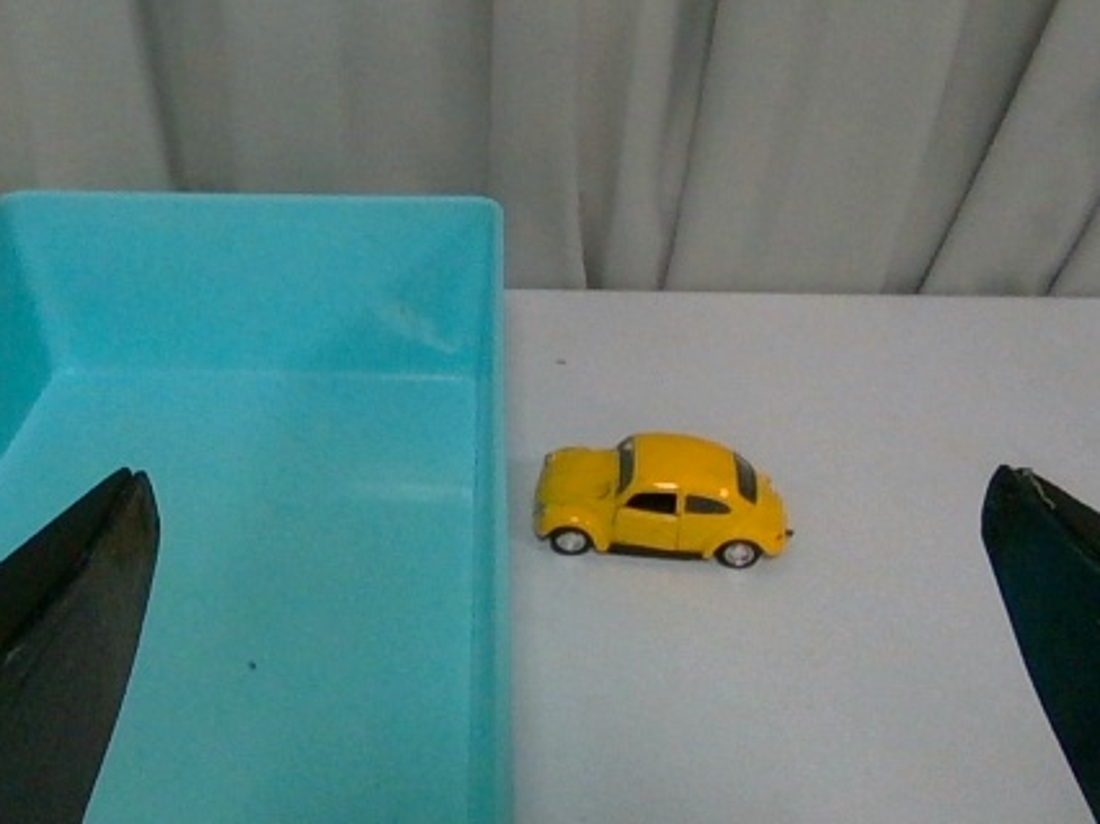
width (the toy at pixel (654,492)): 1.8 inches.
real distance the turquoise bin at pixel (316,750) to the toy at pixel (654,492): 6.0 inches.
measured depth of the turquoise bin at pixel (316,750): 13.3 inches.
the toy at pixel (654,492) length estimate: 3.8 inches.
